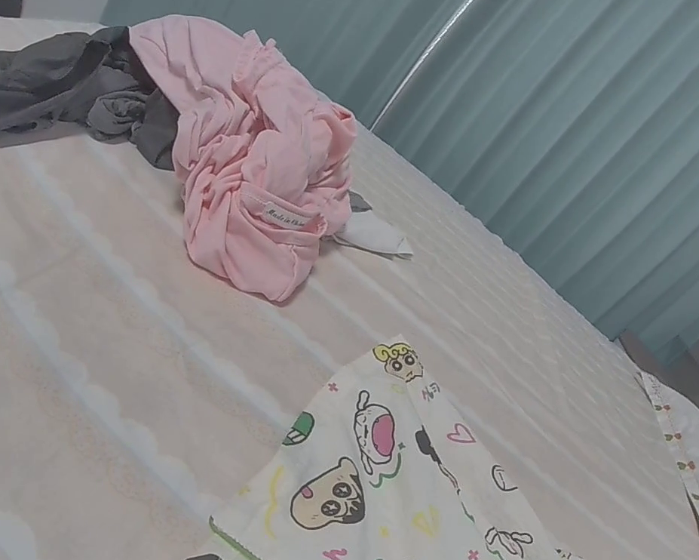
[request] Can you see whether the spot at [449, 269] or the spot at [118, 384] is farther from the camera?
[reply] The spot at [449, 269]
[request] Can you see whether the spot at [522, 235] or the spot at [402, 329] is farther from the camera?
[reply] The spot at [522, 235]
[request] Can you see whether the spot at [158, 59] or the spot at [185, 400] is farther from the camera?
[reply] The spot at [158, 59]
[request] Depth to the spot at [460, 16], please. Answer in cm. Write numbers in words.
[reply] One hundred twenty-four centimetres
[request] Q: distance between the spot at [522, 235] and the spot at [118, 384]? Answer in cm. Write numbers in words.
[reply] One hundred forty-two centimetres
